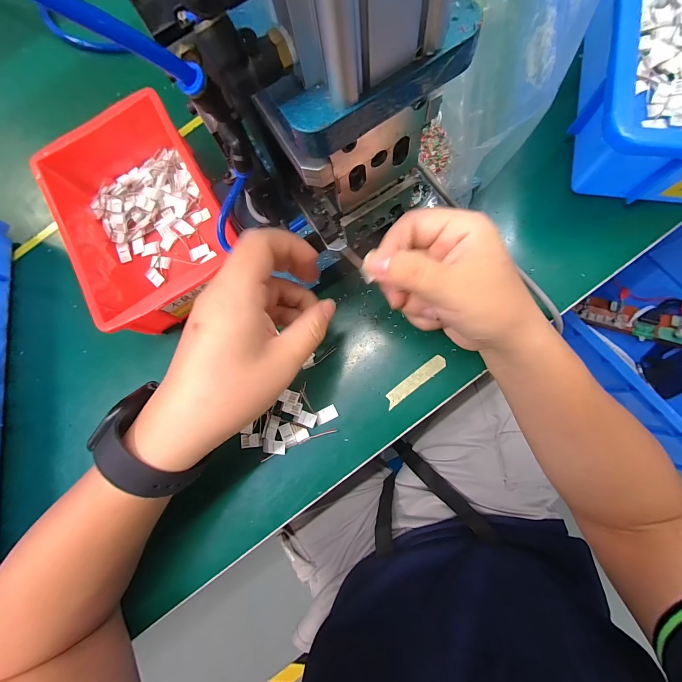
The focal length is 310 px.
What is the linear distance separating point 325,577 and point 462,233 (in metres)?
0.48

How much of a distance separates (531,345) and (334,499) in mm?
380

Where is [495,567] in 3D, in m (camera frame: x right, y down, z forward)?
(0.162, 0.237, 0.324)

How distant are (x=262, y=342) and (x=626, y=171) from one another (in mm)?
307

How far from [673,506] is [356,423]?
256 millimetres

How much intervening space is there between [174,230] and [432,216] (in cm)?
25.8

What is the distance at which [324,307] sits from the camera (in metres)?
0.22

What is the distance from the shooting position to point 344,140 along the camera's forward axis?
0.14 m

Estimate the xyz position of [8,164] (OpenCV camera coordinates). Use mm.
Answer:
(-388, -206, 363)

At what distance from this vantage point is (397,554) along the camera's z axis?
0.38 meters

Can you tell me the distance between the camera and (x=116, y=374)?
0.33 metres

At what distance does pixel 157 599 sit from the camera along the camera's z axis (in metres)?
0.26

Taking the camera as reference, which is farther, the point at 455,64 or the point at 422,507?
the point at 422,507

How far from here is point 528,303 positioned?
200mm

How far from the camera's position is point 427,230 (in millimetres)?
202

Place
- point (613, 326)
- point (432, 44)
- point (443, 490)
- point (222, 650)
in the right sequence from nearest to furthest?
point (432, 44) < point (443, 490) < point (613, 326) < point (222, 650)

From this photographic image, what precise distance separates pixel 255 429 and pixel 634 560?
1.057 feet

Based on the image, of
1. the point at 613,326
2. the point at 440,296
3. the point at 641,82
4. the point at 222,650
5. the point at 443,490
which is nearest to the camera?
the point at 440,296

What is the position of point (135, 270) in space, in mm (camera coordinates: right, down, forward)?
(-209, -72, 317)

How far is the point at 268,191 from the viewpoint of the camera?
0.24 m

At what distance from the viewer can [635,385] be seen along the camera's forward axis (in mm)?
525

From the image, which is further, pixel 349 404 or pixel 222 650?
pixel 222 650

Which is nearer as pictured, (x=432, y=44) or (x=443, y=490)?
(x=432, y=44)
